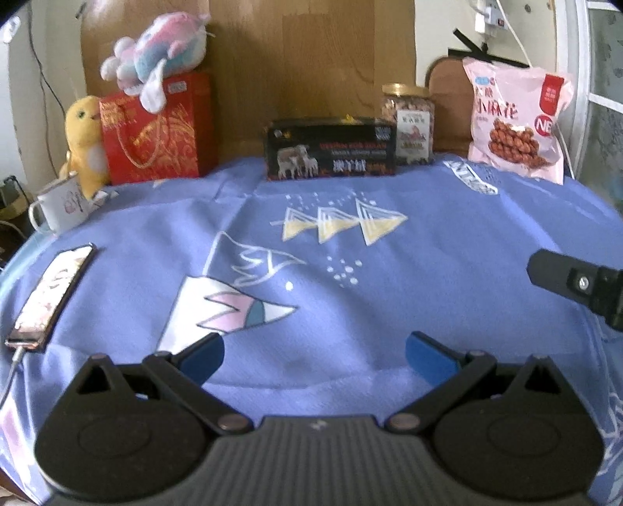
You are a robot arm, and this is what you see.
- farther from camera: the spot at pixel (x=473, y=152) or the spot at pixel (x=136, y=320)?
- My answer is the spot at pixel (x=473, y=152).
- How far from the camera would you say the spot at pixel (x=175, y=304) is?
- It's 8.4 inches away.
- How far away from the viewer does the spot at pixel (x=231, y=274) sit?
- 9.3 inches or so.
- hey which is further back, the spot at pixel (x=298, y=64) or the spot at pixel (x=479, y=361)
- Probably the spot at pixel (x=298, y=64).
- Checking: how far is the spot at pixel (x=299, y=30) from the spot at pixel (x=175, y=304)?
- About 21.0 inches.
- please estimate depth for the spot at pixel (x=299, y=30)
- It's roughly 16.5 inches from the lens.
